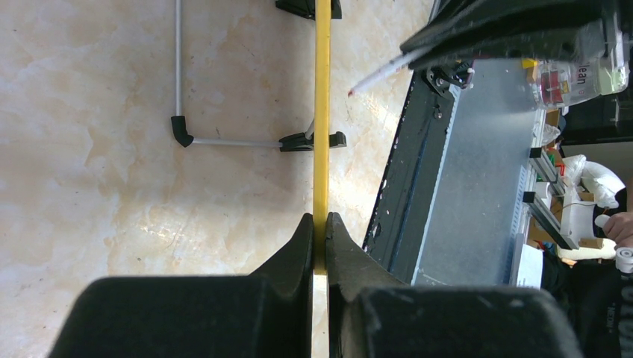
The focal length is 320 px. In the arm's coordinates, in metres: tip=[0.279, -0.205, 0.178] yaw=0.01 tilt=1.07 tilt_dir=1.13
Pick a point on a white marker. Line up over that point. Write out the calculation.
White marker: pixel (390, 68)
Going straight down, the gripper lands at: (202, 208)
Offset right in the picture ≈ 0.106 m
Offset up in the picture ≈ 0.113 m
Picture right, in the arm's axes = (cos(yaw), sin(yaw)) = (cos(0.01), sin(0.01)) = (1.000, 0.010)
Picture up, in the arm's axes = (-sin(yaw), cos(yaw)) = (-0.010, 1.000)
Move = offset right × picture right + offset up × picture up = 0.106 × (1.000, 0.010) + 0.113 × (-0.010, 1.000) = (0.105, 0.114) m
New position = tip + move = (0.279, -0.205) + (0.105, 0.114) = (0.384, -0.091) m
Distance to move = √(0.105² + 0.114²) = 0.155 m
Lined up already (within 0.02 m)? 0.155 ≥ 0.02, so no
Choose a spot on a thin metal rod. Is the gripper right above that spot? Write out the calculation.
Thin metal rod: pixel (178, 97)
Going straight down, the gripper lands at: (202, 208)
Offset right in the picture ≈ -0.024 m
Offset up in the picture ≈ 0.092 m
Picture right, in the arm's axes = (cos(yaw), sin(yaw)) = (cos(0.01), sin(0.01)) = (1.000, 0.010)
Picture up, in the arm's axes = (-sin(yaw), cos(yaw)) = (-0.010, 1.000)
Move = offset right × picture right + offset up × picture up = -0.024 × (1.000, 0.010) + 0.092 × (-0.010, 1.000) = (-0.025, 0.092) m
New position = tip + move = (0.279, -0.205) + (-0.025, 0.092) = (0.254, -0.113) m
Distance to move = √((-0.025)² + 0.092²) = 0.095 m
Lined up (within 0.02 m)? 0.095 ≥ 0.02, so no
